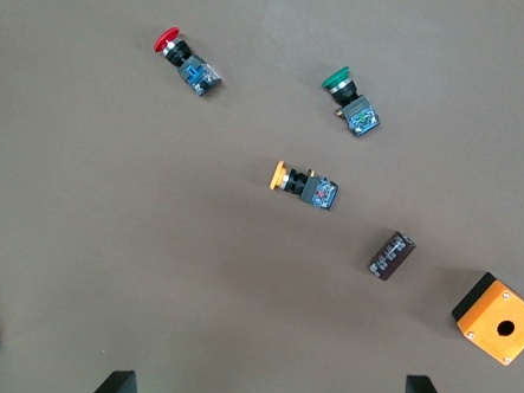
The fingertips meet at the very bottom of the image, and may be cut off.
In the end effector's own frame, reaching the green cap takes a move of 0.056 m right, 0.185 m up and 0.397 m forward.
